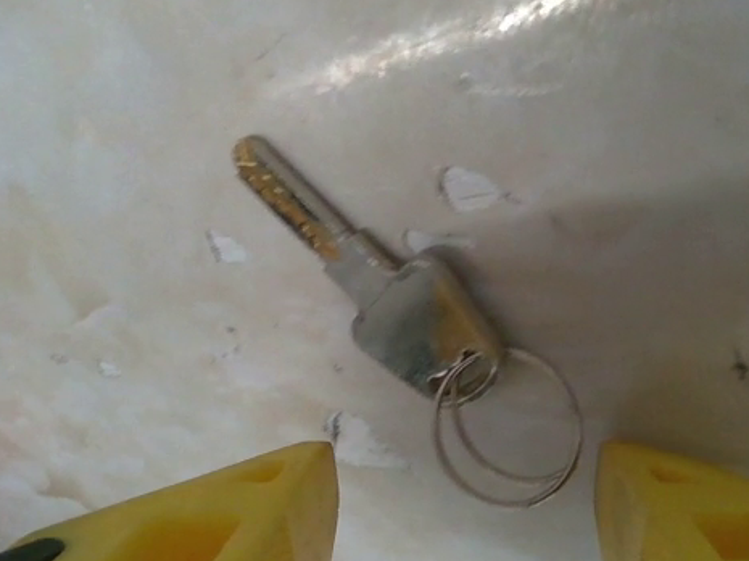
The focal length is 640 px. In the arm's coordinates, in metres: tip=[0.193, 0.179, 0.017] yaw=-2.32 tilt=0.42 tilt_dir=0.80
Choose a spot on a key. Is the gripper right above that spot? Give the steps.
Key: at (417, 323)
Spot straight below the gripper: (491, 431)
Error right in the picture ≈ -0.011 m
Error up in the picture ≈ 0.020 m
Picture right, in the arm's axes = (cos(yaw), sin(yaw)) = (cos(-2.32), sin(-2.32)) = (-0.681, -0.732)
Picture up, in the arm's axes = (-sin(yaw), cos(yaw)) = (0.732, -0.681)
Move = error right × picture right + error up × picture up = -0.011 × (-0.681, -0.732) + 0.020 × (0.732, -0.681) = (0.022, -0.006) m
New position = tip + move = (0.193, 0.179) + (0.022, -0.006) = (0.215, 0.173) m
Length of the move = √(0.022² + (-0.006)²) = 0.023 m
Lined up (within 0.02 m)? 0.023 ≥ 0.02, so no
